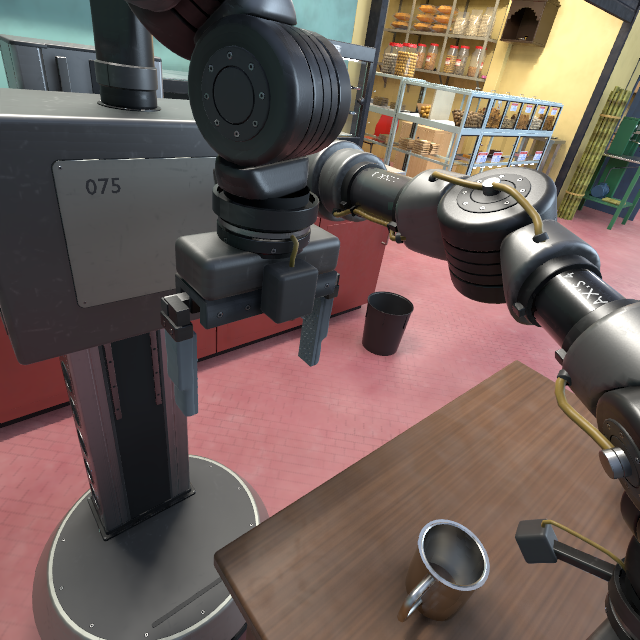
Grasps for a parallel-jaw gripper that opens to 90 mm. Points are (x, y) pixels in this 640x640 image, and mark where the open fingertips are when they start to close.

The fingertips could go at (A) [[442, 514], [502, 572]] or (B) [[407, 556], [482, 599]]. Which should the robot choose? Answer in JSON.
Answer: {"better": "B", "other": "slips"}

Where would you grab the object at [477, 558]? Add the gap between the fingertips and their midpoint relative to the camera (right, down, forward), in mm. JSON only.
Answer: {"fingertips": [[407, 561], [483, 596]], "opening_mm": 90, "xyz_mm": [145, 300, 489]}

